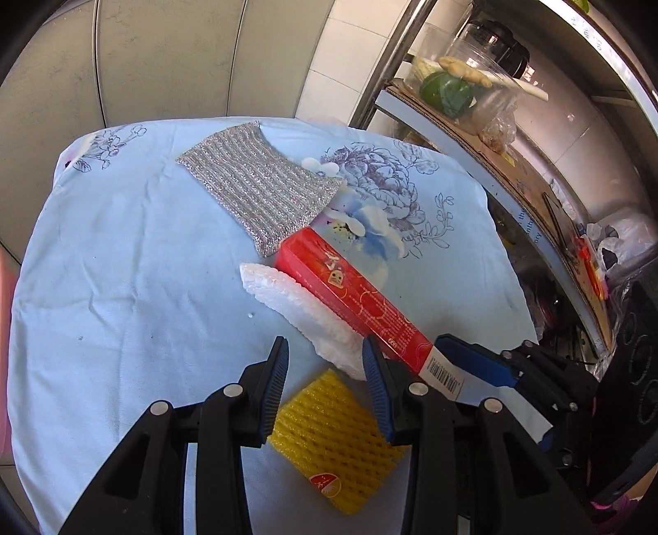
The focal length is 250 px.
How far does the point at column 137, row 278 lie from the point of view of this shot, in mm? Leave out the unit.
133
How far does the metal shelf rack at pixel column 439, row 133 lie from the point of view of this shot, in mm? Leave out the unit.
363
How far does the blue flowered tablecloth at pixel column 123, row 255 lie from the point of view of this shot, in mm? Leave out the unit.
135
How far does the green vegetable at pixel column 446, row 93 lie from the point of view of this shot, in mm? Leave out the unit.
316
How far does the point at column 199, row 184 lie from the point of view of this shot, in mm? Leave out the unit.
179
How far does the long red carton at pixel column 353, row 302 lie from the point of view of this shot, in mm? Leave out the unit.
131
Could you check which is nearer to the camera, the point at column 295, row 150 or the point at column 296, row 379?
point at column 296, row 379
how far away is the point at column 307, row 302 from the camera in this shot
Measure in mm. Leave out the unit.
134
